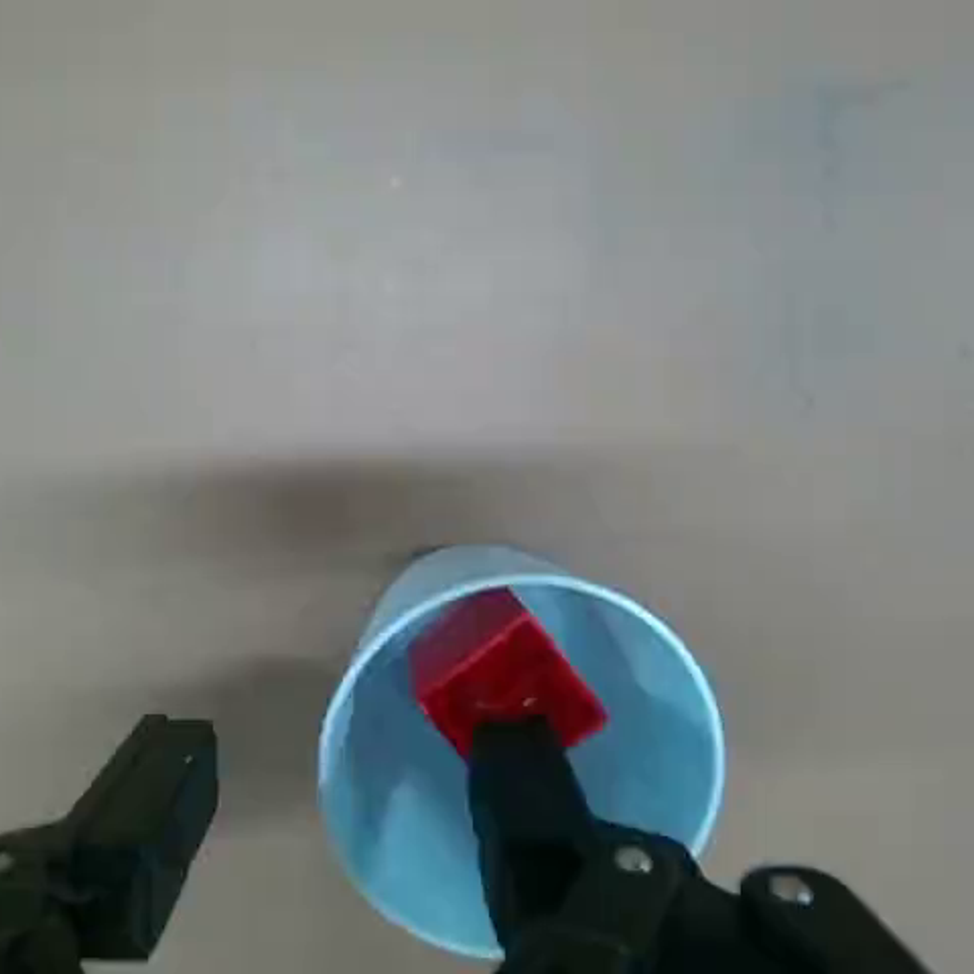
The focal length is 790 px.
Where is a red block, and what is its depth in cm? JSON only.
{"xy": [483, 664], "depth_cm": 17.0}
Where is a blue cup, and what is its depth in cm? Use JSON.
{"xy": [394, 796], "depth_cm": 17.9}
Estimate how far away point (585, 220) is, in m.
0.21
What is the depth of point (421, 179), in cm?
20.9
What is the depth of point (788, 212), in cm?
21.3
